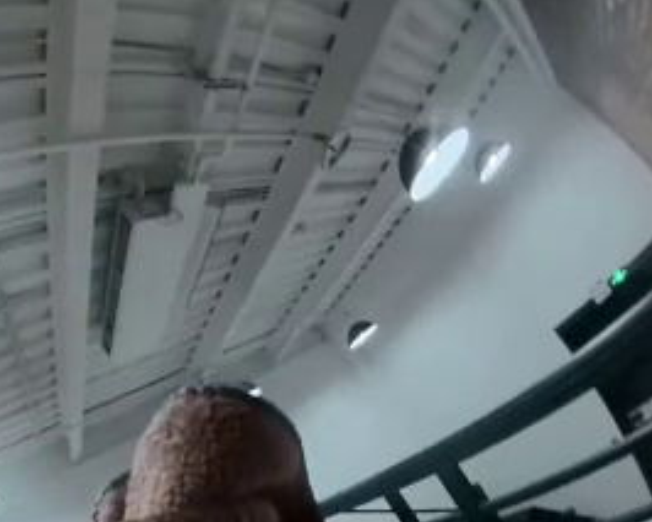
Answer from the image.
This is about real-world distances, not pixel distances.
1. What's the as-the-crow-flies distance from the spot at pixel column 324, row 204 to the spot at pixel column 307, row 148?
4.3 feet
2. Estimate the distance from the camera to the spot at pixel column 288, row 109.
9.3 feet
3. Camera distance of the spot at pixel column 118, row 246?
6.9 feet
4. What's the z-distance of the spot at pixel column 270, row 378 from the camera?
18.8 feet
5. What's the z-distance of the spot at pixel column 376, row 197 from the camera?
16.1 feet
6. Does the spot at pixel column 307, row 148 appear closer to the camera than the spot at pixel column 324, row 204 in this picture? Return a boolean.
true
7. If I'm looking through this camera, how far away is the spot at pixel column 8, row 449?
8.6 feet
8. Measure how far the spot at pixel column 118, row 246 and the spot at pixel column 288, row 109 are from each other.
5.1 feet
